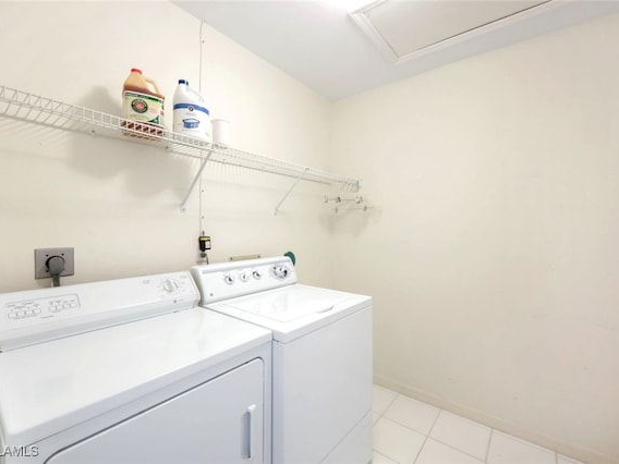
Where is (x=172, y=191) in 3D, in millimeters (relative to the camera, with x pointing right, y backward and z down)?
(-746, -1594, -223)

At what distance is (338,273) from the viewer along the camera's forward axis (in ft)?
8.99

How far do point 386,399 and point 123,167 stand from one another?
94.2 inches

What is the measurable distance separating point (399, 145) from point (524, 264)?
4.04 ft

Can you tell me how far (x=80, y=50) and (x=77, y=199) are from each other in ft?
2.14

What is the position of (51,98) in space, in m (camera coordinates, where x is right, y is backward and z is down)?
(-1.06, -1.21, -0.55)

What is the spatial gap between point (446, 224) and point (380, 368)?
4.35 ft

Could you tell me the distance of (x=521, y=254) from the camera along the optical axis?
186cm

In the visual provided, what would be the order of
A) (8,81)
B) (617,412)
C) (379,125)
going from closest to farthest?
(8,81), (617,412), (379,125)

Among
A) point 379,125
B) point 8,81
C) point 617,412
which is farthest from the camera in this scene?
point 379,125

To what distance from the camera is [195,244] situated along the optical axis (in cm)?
169

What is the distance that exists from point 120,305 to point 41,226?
0.45 m

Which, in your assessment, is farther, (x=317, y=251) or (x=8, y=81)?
(x=317, y=251)

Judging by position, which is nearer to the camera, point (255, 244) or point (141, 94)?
point (141, 94)

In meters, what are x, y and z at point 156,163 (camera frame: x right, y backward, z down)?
(-0.80, -1.53, -0.36)

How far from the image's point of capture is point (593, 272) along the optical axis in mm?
1652

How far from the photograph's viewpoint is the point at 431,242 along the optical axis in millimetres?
2217

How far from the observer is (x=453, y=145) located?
6.91ft

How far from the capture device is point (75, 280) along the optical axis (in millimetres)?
1265

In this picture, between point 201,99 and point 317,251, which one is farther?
point 317,251

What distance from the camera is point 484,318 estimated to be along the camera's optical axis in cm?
201

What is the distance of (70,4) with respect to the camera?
1.25 meters

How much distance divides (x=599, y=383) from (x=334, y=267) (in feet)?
6.20
